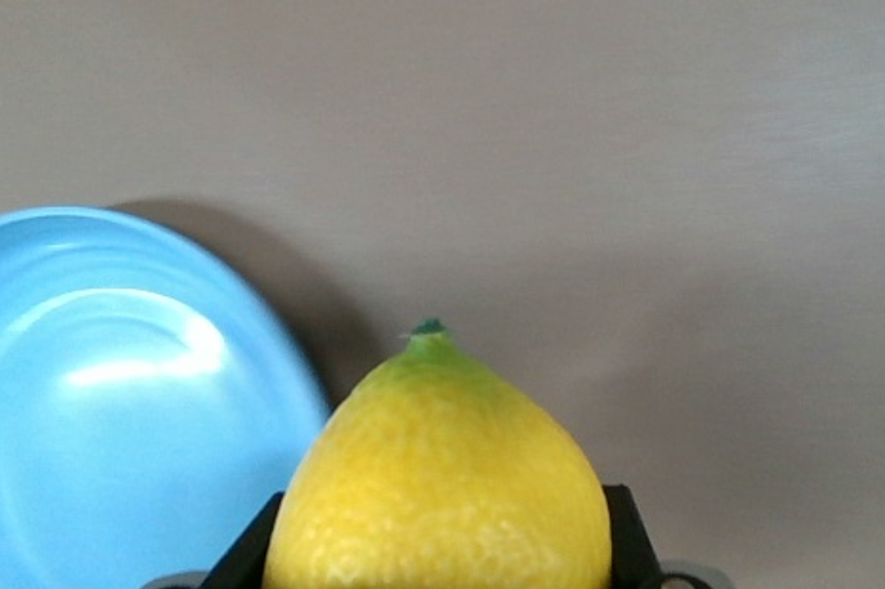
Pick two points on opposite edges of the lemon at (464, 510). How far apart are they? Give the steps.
Real size: about 5.6 cm
Opposite edges: (280, 510), (606, 510)
Apparent size = 606 - 280 = 326 px
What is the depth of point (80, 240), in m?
0.249
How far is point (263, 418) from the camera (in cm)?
24.3
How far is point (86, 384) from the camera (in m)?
0.263
